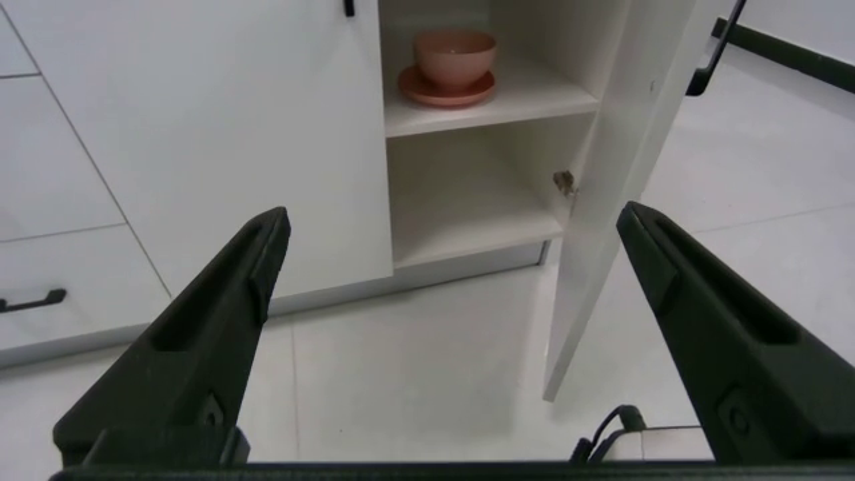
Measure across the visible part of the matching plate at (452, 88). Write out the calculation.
Physical size: about 16.0 cm
Endpoints: (398, 85), (494, 92)
Apparent size = sqrt((494 - 398)^2 + (92 - 85)^2) = 96 px
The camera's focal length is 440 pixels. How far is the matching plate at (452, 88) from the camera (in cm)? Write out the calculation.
Distance from the camera = focal length * physical size / apparent size = 440 * 16.0 / 96 = 73.3 cm
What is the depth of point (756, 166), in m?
1.345
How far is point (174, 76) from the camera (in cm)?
51.9
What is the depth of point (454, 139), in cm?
109.5
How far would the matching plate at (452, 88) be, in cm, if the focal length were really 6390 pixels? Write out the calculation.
Distance from the camera = focal length * physical size / apparent size = 6390 * 16.0 / 96 = 1065.0 cm
